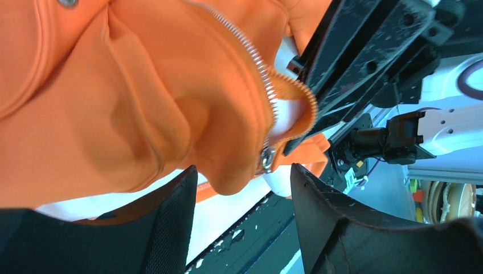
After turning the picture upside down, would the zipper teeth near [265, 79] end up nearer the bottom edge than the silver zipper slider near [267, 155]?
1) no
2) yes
2) yes
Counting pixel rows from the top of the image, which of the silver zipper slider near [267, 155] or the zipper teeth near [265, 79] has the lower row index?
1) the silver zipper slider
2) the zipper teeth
2) the zipper teeth
